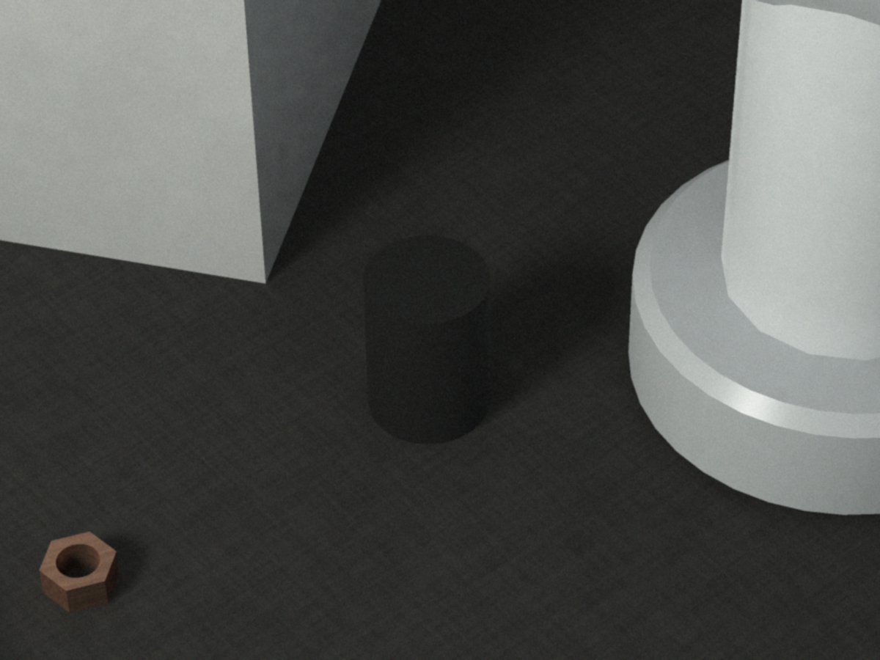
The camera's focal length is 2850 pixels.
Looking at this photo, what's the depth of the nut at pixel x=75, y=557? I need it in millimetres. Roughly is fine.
676
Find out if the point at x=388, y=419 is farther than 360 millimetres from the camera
Yes
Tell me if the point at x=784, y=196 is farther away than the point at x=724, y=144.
No
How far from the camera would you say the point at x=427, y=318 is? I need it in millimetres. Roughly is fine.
677
